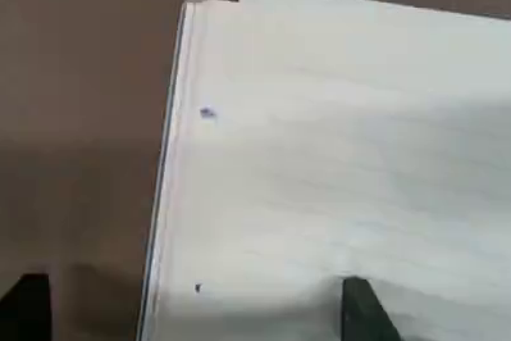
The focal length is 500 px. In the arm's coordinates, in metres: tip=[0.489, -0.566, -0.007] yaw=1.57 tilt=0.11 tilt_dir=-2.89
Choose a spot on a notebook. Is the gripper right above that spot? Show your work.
Notebook: at (441, 157)
Spot straight below the gripper: (198, 283)
Offset right in the image: about 0.070 m
Offset up in the image: about 0.041 m
Image right, in the arm's axes = (cos(yaw), sin(yaw)) = (cos(1.57), sin(1.57)) = (0.001, 1.000)
Image up, in the arm's axes = (-sin(yaw), cos(yaw)) = (-1.000, 0.001)
Move = offset right * image right + offset up * image up = 0.070 * (0.001, 1.000) + 0.041 * (-1.000, 0.001) = (-0.041, 0.070) m
Goal = tip + move = (0.489, -0.566) + (-0.041, 0.070) = (0.448, -0.496) m
Distance to move = sqrt((-0.041)^2 + 0.070^2) = 0.081 m
Lined up (within 0.02 m)? 0.081 >= 0.02, so no
